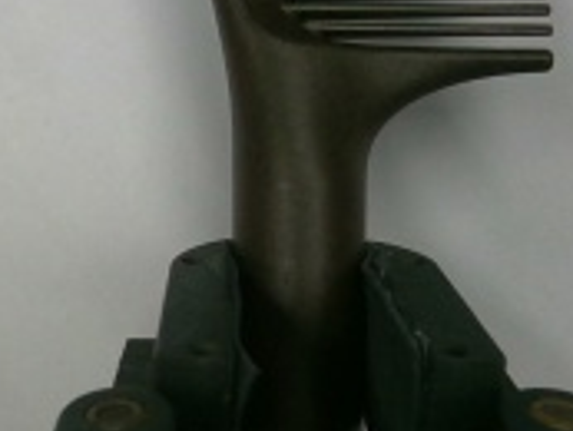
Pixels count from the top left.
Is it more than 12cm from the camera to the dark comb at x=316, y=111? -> No.
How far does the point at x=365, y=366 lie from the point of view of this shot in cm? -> 8.7cm or so.
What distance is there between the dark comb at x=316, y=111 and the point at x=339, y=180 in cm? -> 0.8cm
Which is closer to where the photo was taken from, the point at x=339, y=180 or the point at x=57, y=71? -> the point at x=339, y=180
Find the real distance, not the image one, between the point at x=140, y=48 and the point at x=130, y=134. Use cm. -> About 1.5cm, straight-line.
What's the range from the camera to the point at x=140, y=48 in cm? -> About 12.6cm.
